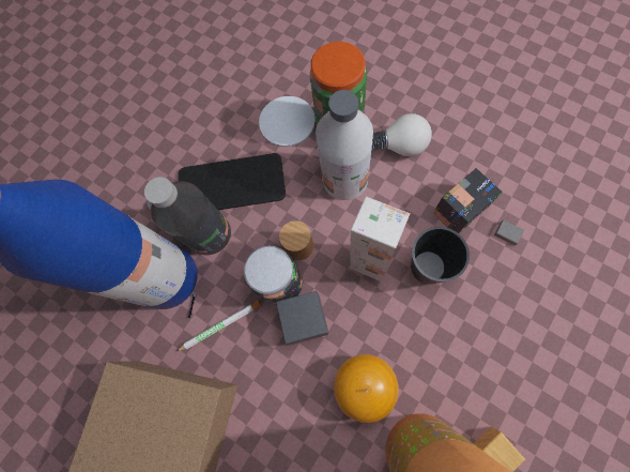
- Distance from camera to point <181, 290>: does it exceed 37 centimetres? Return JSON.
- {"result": true}
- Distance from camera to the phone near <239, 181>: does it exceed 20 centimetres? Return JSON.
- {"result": true}
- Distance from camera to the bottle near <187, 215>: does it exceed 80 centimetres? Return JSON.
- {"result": false}
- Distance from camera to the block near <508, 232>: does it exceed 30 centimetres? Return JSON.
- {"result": true}
